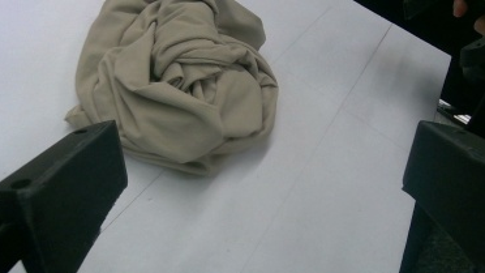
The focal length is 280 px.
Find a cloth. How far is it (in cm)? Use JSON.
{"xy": [180, 84], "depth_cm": 20.0}
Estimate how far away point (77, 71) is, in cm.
22.4
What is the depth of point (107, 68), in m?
0.216
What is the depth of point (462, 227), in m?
0.071
